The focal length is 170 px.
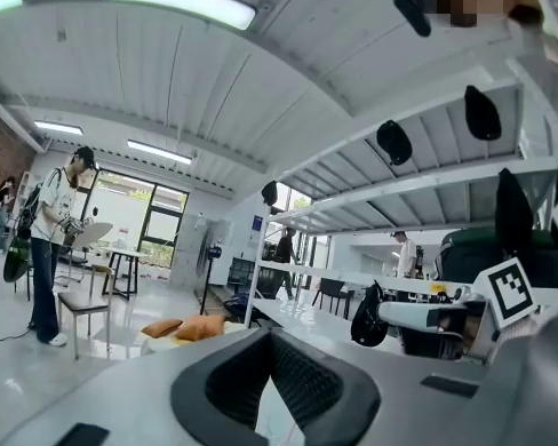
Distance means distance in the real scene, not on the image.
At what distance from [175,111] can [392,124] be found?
2.758 m

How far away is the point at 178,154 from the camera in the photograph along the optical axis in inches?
106.05

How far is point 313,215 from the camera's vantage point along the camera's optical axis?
4.407 ft

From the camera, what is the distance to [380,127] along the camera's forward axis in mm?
780

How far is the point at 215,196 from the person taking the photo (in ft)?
14.827

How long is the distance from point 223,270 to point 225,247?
58.7cm

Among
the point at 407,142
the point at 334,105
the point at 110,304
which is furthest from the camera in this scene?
the point at 334,105

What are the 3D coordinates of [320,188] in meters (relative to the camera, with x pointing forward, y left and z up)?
(1.788, -0.432, 0.365)

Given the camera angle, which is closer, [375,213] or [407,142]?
[407,142]

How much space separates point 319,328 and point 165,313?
2.237 metres

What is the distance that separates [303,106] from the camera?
1991 mm

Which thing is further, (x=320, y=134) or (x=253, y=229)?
(x=253, y=229)

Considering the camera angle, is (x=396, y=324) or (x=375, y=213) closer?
(x=396, y=324)

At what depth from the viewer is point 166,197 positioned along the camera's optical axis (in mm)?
4041

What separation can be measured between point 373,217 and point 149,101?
10.288ft

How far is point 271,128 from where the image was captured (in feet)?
8.042

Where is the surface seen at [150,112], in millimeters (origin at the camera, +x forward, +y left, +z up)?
(2101, 1939, 1801)

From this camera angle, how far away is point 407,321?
0.504ft

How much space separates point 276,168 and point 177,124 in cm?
183.8

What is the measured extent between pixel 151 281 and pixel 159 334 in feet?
10.162

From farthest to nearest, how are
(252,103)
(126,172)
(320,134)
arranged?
(126,172) → (320,134) → (252,103)

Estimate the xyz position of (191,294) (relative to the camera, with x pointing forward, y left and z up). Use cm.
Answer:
(315.0, 183.4, -147.5)

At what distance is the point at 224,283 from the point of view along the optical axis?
4.015 meters
